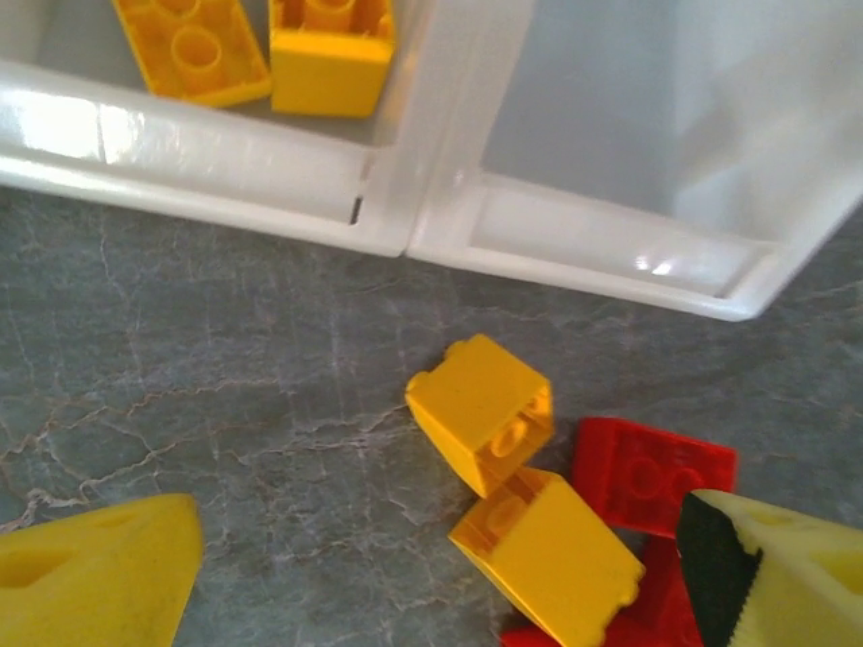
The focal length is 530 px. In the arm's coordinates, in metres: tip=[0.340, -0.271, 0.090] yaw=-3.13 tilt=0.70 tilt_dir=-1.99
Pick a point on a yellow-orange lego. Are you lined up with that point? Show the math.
Yellow-orange lego: at (196, 50)
Spot straight below the gripper: (355, 478)
Gap right in the image: about -0.051 m
Gap up in the image: about 0.120 m
Image right, in the arm's axes = (cos(yaw), sin(yaw)) = (cos(-3.13), sin(-3.13)) = (-1.000, -0.012)
Image up, in the arm's axes = (-sin(yaw), cos(yaw)) = (0.012, -1.000)
Move = gap right * image right + gap up * image up = -0.051 * (-1.000, -0.012) + 0.120 * (0.012, -1.000) = (0.052, -0.119) m
Target = tip + move = (0.340, -0.271) + (0.052, -0.119) = (0.392, -0.390) m
Length of the move = sqrt(0.052^2 + (-0.119)^2) = 0.130 m
Lined up (within 0.02 m)? 0.130 >= 0.02, so no
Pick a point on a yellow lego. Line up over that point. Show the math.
Yellow lego: at (483, 405)
Spot straight below the gripper: (355, 478)
Gap right in the image: about 0.031 m
Gap up in the image: about 0.022 m
Image right, in the arm's axes = (cos(yaw), sin(yaw)) = (cos(-3.13), sin(-3.13)) = (-1.000, -0.012)
Image up, in the arm's axes = (-sin(yaw), cos(yaw)) = (0.012, -1.000)
Move = gap right * image right + gap up * image up = 0.031 * (-1.000, -0.012) + 0.022 * (0.012, -1.000) = (-0.031, -0.022) m
Target = tip + move = (0.340, -0.271) + (-0.031, -0.022) = (0.309, -0.293) m
Length of the move = sqrt((-0.031)^2 + (-0.022)^2) = 0.038 m
Lined up before the move (within 0.02 m)? 0.038 >= 0.02, so no
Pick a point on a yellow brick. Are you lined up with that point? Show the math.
Yellow brick: at (534, 538)
Spot straight below the gripper: (355, 478)
Gap right in the image: about 0.043 m
Gap up in the image: about -0.014 m
Image right, in the arm's axes = (cos(yaw), sin(yaw)) = (cos(-3.13), sin(-3.13)) = (-1.000, -0.012)
Image up, in the arm's axes = (-sin(yaw), cos(yaw)) = (0.012, -1.000)
Move = gap right * image right + gap up * image up = 0.043 * (-1.000, -0.012) + (-0.014) * (0.012, -1.000) = (-0.043, 0.013) m
Target = tip + move = (0.340, -0.271) + (-0.043, 0.013) = (0.297, -0.258) m
Length of the move = sqrt((-0.043)^2 + 0.013^2) = 0.045 m
Lined up (within 0.02 m)? 0.045 >= 0.02, so no
